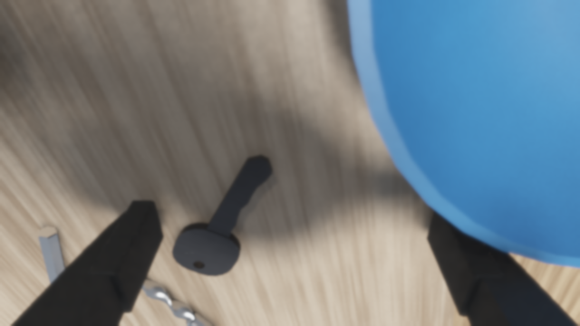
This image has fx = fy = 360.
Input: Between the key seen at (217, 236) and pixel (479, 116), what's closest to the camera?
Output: Looks like pixel (479, 116).
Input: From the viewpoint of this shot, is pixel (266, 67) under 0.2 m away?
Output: yes
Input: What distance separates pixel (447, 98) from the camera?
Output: Its depth is about 7.5 cm.
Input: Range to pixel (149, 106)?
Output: About 9.4 cm from the camera.
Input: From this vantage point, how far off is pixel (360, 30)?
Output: Estimated at 5.3 cm.
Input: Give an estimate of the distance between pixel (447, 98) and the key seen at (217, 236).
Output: approx 7.9 cm
